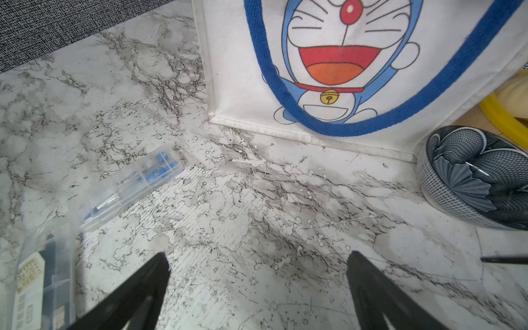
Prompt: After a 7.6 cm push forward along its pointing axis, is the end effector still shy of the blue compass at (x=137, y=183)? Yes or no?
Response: Yes

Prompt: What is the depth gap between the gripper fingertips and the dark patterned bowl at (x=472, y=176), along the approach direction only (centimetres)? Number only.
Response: 13.7

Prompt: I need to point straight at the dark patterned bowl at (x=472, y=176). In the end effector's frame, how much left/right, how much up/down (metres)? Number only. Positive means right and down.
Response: 0.266, 0.033

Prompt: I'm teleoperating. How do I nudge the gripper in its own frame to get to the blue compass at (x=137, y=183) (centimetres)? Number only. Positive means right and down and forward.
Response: -14.6, 3.5, 12.4

